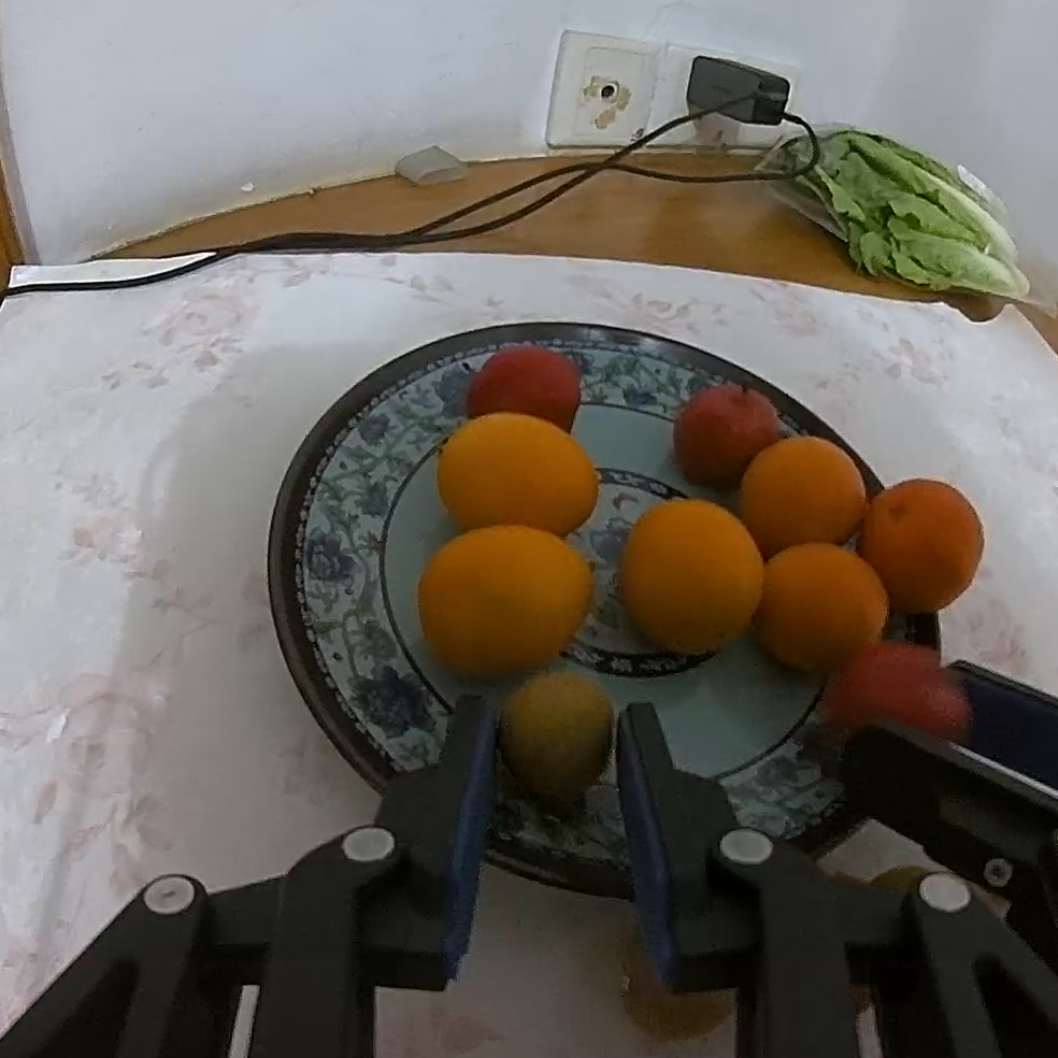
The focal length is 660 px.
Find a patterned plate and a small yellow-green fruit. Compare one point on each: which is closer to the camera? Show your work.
Patterned plate: at (337, 559), depth ~ 15.1 cm
Small yellow-green fruit: at (557, 731), depth ~ 11.4 cm
Comparison: 11.4 < 15.1
Answer: small yellow-green fruit
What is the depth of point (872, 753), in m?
0.104
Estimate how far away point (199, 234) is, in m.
0.275
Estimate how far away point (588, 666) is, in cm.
15.2
